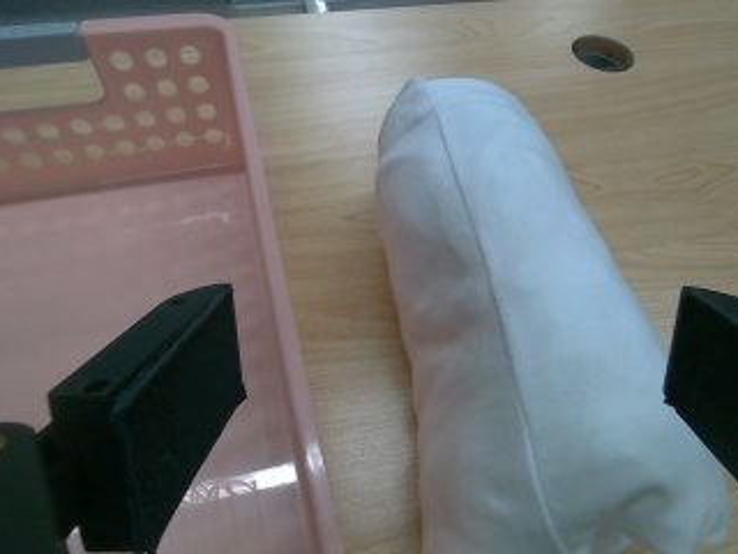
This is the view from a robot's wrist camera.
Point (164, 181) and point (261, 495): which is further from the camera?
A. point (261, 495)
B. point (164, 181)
B.

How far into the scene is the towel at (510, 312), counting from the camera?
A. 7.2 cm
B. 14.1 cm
B.

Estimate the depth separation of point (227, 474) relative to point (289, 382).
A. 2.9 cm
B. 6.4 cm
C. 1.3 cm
B.

